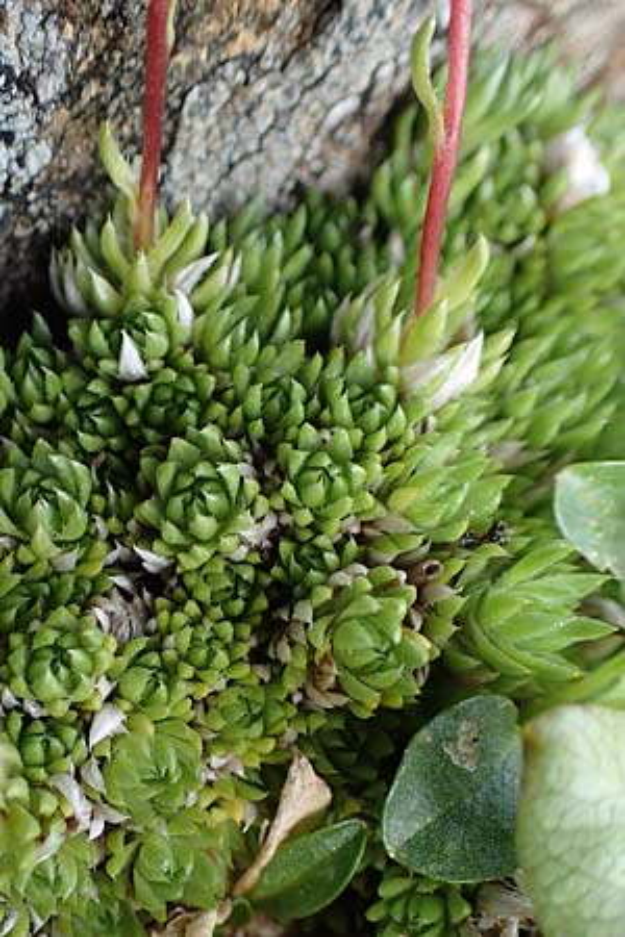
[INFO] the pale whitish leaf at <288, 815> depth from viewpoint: 6 inches
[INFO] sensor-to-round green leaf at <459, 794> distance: 6 inches
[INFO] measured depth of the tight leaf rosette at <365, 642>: 6 inches
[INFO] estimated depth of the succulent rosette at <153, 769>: 6 inches
